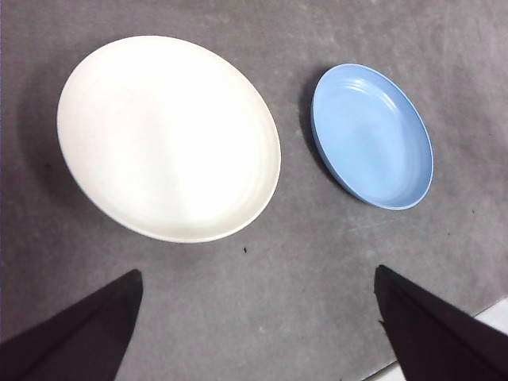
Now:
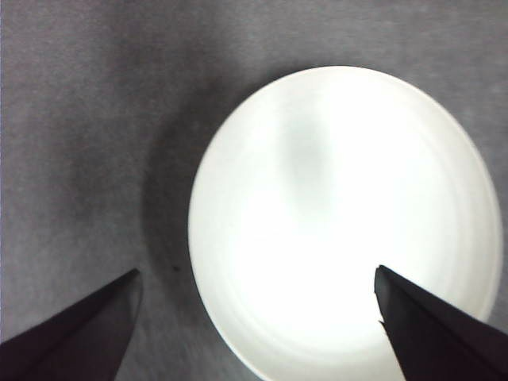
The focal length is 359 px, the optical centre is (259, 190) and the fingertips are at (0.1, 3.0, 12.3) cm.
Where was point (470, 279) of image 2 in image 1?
[265, 182]
